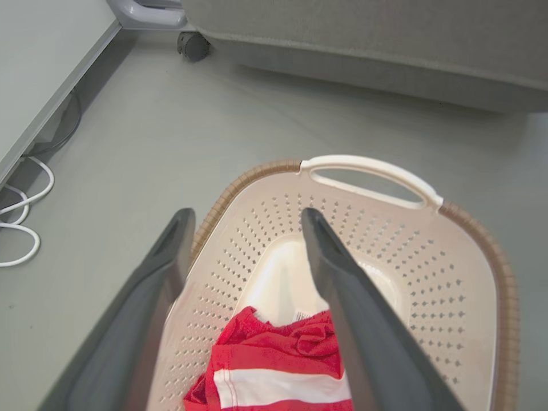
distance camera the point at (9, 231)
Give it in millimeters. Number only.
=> 457
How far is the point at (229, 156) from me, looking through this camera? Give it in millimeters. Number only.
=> 462
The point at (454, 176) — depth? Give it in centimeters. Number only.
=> 39.3
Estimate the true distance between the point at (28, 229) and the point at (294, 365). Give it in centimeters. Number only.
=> 49.1
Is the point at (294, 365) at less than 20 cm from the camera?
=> Nope.
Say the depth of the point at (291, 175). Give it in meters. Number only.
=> 0.261
